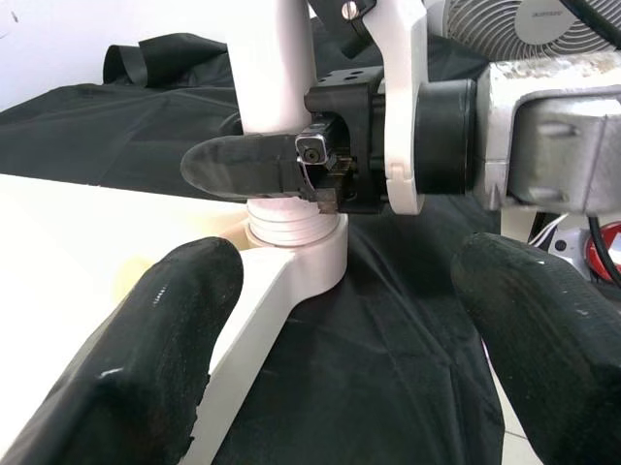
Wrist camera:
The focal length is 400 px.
Pixel (411,182) lies at roughly 5.6 in from the camera.
Subtracting the depth of pixel (317,378) from that of pixel (334,276) gives 1.2 in.
The segment joining pixel (411,182) and pixel (377,114) has a length of 1.1 in.
Pixel (475,266) lies at roughly 3.5 in from the camera.
Given pixel (370,349) and pixel (377,114), the farther one from the lens is pixel (370,349).
Pixel (576,295) has a depth from the camera of 2.5 in.
The segment joining pixel (317,378) and pixel (370,349) has a length of 1.2 in.
